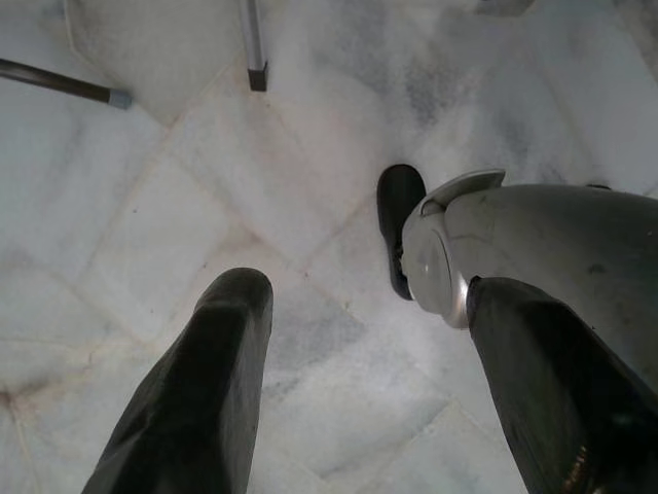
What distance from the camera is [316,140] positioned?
1.935 ft

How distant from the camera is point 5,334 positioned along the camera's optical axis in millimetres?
655

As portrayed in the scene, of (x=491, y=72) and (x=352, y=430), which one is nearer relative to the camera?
(x=491, y=72)

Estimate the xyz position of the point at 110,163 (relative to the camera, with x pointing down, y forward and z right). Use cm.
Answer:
(-12.3, 60.4, -32.5)

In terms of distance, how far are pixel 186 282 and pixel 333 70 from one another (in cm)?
37.6

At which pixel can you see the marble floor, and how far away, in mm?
(308, 103), 582 mm

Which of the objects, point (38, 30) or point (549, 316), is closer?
point (549, 316)

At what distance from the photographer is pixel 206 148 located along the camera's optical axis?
596 millimetres

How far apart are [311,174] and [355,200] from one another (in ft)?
0.24

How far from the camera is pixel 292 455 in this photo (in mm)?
669

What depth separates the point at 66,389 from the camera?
666 mm

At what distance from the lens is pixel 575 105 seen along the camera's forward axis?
0.57 m

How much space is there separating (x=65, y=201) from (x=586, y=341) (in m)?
0.71

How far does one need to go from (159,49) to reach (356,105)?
0.28 m

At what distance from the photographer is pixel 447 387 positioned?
0.64m

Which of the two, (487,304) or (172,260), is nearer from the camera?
(487,304)

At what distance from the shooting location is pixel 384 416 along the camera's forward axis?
2.147 ft

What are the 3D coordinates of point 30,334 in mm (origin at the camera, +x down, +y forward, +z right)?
(138, 654, -480)
